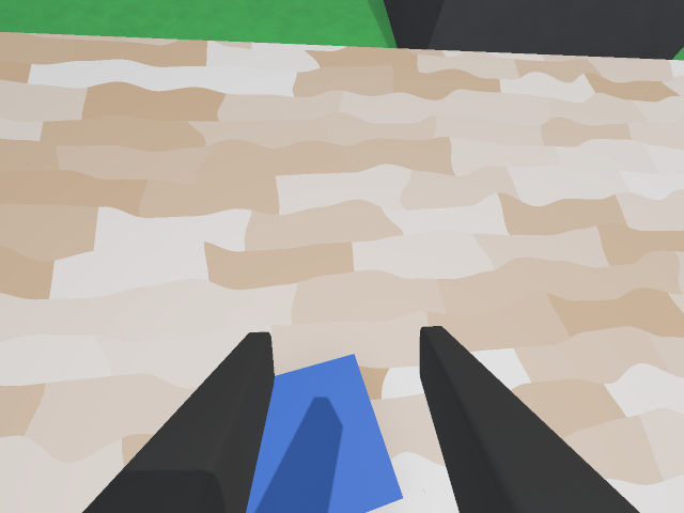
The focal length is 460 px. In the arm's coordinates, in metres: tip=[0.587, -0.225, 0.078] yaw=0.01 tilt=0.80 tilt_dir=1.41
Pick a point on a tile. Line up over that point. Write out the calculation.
Tile: pixel (322, 446)
Going straight down, the gripper lands at: (322, 398)
Error right in the image: about 0.000 m
Error up in the image: about -0.017 m
Image right, in the arm's axes = (cos(yaw), sin(yaw)) = (cos(0.01), sin(0.01)) = (1.000, 0.010)
Image up, in the arm's axes = (-sin(yaw), cos(yaw)) = (-0.010, 1.000)
Move = error right * image right + error up * image up = 0.000 * (1.000, 0.010) + (-0.017) * (-0.010, 1.000) = (0.000, -0.017) m
Goal = tip + move = (0.587, -0.225) + (0.000, -0.017) = (0.587, -0.242) m
Length of the move = sqrt(0.000^2 + (-0.017)^2) = 0.017 m
Lined up already (within 0.02 m)? 0.017 < 0.02, so yes
